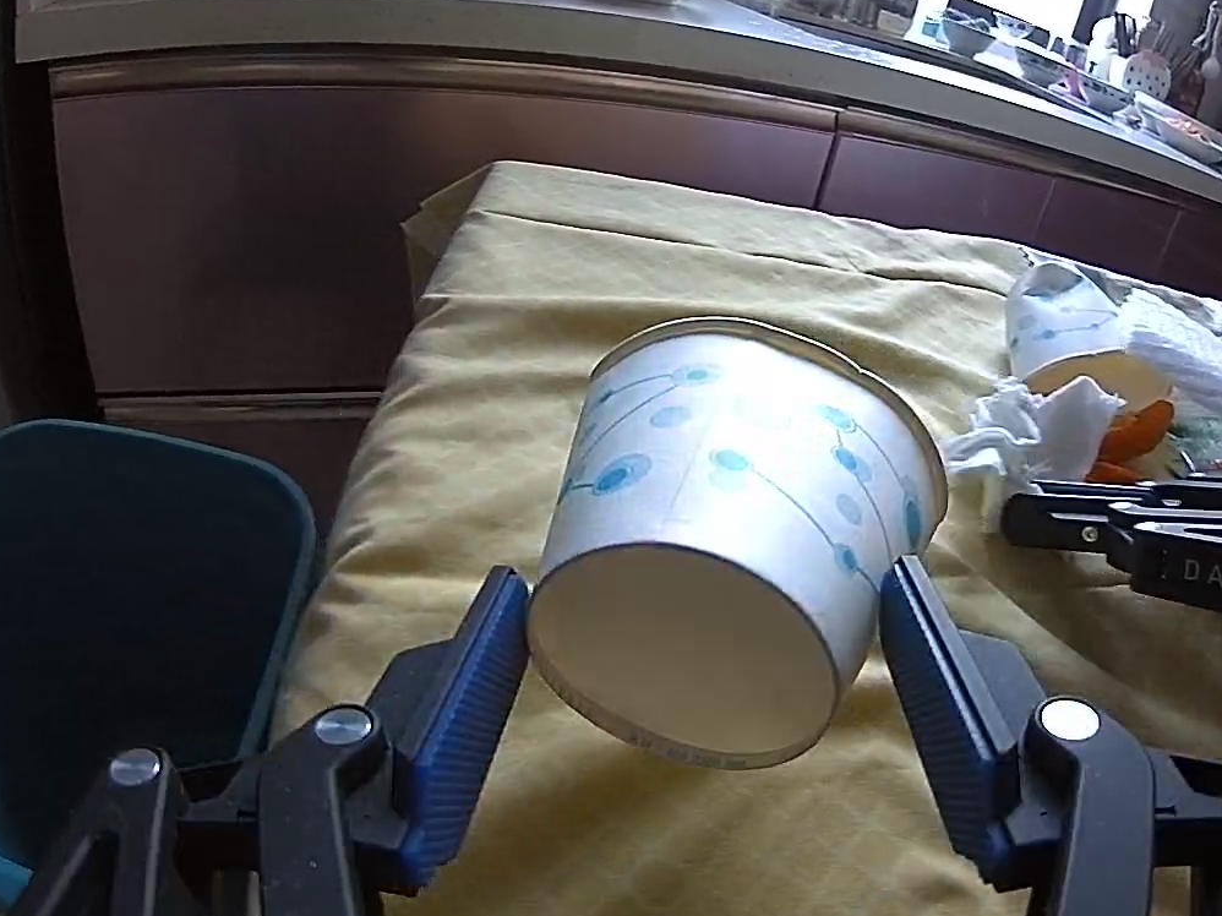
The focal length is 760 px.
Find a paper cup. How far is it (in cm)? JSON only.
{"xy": [745, 484], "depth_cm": 11.4}
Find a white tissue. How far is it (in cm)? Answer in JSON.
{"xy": [1016, 440], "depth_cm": 26.9}
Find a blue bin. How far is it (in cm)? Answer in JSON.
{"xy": [92, 589], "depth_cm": 26.5}
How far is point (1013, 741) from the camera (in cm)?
7.5
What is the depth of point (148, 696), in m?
0.283
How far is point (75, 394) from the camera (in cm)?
55.0
